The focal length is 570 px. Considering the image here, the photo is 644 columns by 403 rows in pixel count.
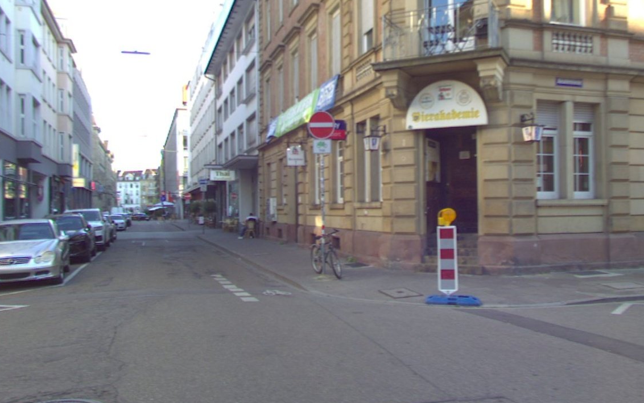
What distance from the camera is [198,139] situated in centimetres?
6026

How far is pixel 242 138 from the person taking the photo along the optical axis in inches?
1317

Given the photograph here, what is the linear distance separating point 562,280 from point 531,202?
1.69m

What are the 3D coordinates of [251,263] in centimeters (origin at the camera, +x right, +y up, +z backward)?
(-209, -181, -1710)

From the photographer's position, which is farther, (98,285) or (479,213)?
(479,213)

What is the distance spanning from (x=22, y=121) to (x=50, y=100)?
11668 mm

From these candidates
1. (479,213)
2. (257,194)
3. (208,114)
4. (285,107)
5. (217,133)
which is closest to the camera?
(479,213)

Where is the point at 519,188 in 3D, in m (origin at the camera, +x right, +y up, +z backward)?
(4.18, 0.28, -11.93)

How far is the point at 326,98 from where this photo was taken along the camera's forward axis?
17.4 m

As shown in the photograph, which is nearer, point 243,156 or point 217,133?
point 243,156

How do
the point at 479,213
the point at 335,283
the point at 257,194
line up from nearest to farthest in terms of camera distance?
the point at 335,283, the point at 479,213, the point at 257,194

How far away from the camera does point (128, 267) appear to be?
16090 mm

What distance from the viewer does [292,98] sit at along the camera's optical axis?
2271cm

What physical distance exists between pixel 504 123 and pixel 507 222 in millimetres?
2040

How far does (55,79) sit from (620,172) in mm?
42443

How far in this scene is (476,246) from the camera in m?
12.8

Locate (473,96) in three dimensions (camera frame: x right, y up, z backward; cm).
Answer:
(325, 218, -1209)

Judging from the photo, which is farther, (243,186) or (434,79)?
(243,186)

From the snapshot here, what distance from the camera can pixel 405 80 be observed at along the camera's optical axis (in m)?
12.6

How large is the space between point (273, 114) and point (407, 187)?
546 inches

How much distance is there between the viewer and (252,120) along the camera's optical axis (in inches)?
1237

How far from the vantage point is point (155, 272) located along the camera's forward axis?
1456 cm

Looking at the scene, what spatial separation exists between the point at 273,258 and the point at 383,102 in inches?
275
